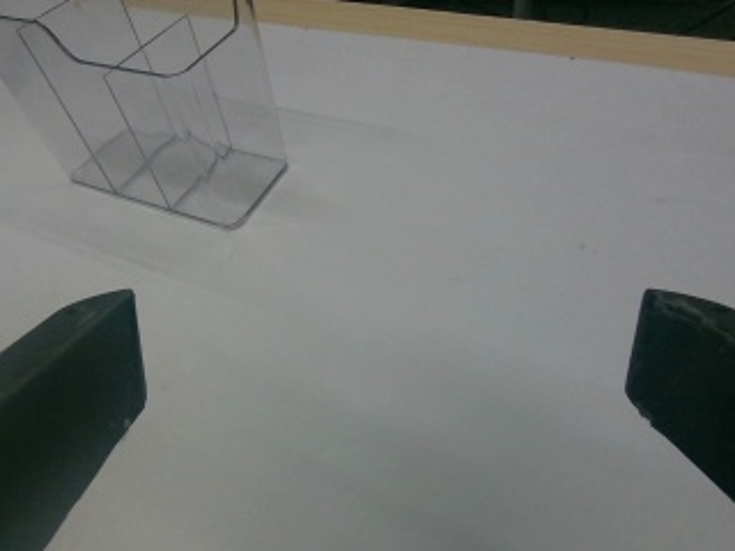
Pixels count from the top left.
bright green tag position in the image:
Not in view.
